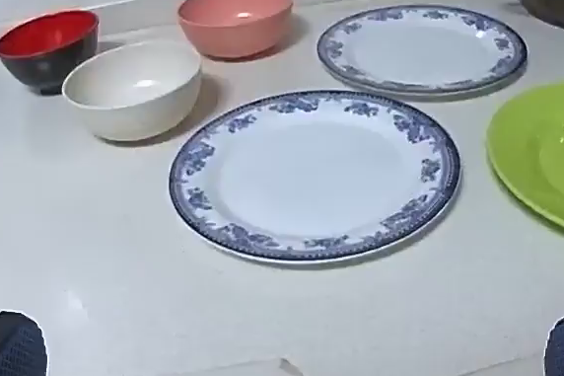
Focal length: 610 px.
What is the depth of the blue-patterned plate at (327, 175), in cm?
44.9
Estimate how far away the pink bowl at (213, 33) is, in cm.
63.2
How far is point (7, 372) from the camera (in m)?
0.085
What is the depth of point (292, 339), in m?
0.331
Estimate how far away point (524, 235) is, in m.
0.385
